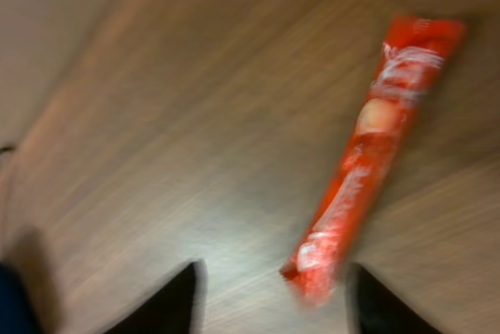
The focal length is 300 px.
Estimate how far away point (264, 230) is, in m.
0.20
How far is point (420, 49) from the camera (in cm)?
15.2
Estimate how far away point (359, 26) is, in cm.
17.3
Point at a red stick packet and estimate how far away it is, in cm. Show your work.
Location: (372, 146)
Edge pixels: (294, 287), (433, 19)
Apparent size = √((433 - 294)² + (287 - 19)²) = 302 px
Physical size ≈ 16.3 cm
Distance = focal length · physical size / apparent size = 300 · 16.3 / 302 = 16.2 cm
